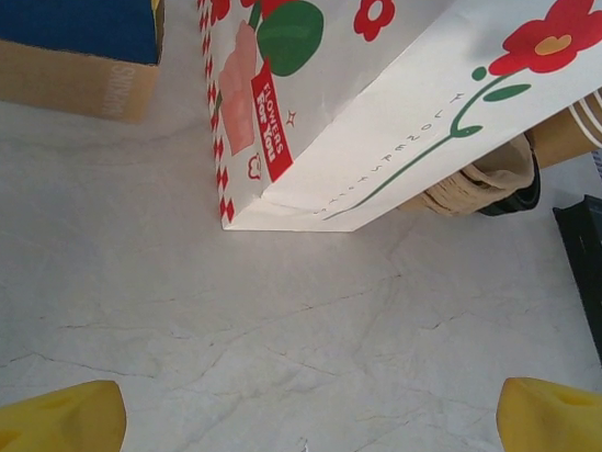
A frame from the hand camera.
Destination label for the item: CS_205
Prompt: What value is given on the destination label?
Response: CS_205

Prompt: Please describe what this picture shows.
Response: A white paper bag or box printed with red flowers stands on a pale, marble-patterned surface, with part of a cardboard and blue item at the upper left, other objects at the right, and two yellow gripper tips at the lower corners.

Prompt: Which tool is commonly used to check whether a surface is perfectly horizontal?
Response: A spirit level

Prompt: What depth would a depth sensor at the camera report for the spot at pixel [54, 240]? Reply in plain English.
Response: Around 23.5 cm.

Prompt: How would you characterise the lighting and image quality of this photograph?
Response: The lighting is soft and fairly even, and the image is somewhat grainy and slightly soft.

